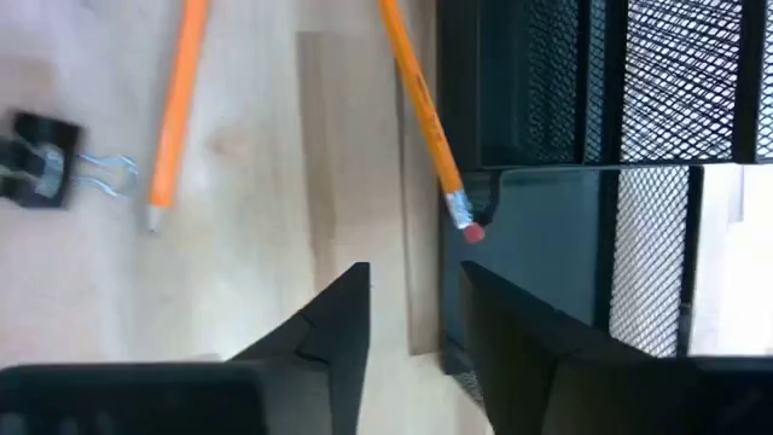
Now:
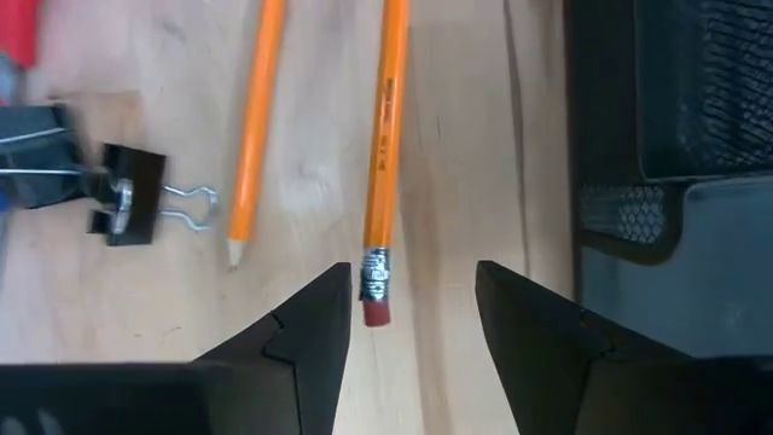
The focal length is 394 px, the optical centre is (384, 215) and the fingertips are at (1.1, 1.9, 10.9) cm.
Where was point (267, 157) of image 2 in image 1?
[189, 132]
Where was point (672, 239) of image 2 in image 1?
[494, 208]
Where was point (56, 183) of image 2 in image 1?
out of view
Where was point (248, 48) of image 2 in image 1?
[170, 34]
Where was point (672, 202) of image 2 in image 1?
[494, 182]
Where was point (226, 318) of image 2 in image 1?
[143, 277]
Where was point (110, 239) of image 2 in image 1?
[22, 202]
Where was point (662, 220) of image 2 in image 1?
[488, 195]
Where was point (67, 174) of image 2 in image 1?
out of view
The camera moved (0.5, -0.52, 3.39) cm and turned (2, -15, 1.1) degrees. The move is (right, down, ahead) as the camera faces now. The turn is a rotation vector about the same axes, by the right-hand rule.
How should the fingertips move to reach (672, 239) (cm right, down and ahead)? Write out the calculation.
In image 1: (494, 208)
Lens distortion: small
With the camera's turn undone = (494, 208) rotated by (-2, 15, -1.1) degrees = (617, 218)
Shift in x = 617 - 672 = -55 px
Pixels from centre = 617 - 384 = 233 px
Depth = (focal length × move right - pixels from centre × move ahead) / shift = (394 × 0.5 - 233 × 3.39) / (-55) = (197 - 789.87) / (-55) = -592.87 / (-55) = 10.8 cm
Right of the camera = (x - centre x) × depth / focal length = (672 - 384) × 10.8 / 394 = 7.9 cm
Down from the camera = (y - centre y) × depth / focal length = (239 - 215) × 10.8 / 394 = 0.7 cm
Offset = (right, down, depth) - fingertips = (7.9, 0.7, 10.8) - (1.1, 1.9, 10.9) = (6.8, -1.2, -0.1) cm
Would closing now pinch that exact spot? no
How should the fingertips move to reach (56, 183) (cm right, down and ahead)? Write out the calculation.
In image 1: out of view, so can't triangulate
Depth ≈ 12.9 cm
Right of the camera ≈ -10.9 cm
Down from the camera ≈ -1.1 cm
Offset = (right, down, depth) - fingertips = (-10.9, -1.1, 12.9) - (1.1, 1.9, 10.9) = (-12.0, -3.0, 2.0) cm
Would closing now pinch that exact spot? no
